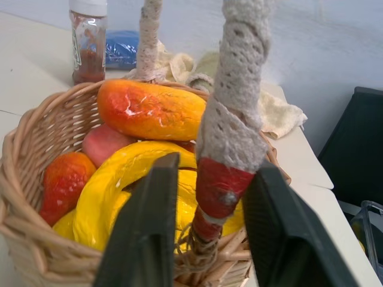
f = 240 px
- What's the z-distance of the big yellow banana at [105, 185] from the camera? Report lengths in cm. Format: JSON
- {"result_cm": 15.9}
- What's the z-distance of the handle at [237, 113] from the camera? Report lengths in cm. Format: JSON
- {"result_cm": 6.6}
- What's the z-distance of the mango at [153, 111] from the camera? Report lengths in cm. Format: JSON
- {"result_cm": 20.4}
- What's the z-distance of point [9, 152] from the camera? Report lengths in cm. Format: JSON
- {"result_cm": 13.9}
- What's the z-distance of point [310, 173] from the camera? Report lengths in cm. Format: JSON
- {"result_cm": 37.2}
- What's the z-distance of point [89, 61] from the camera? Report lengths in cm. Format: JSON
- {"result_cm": 36.4}
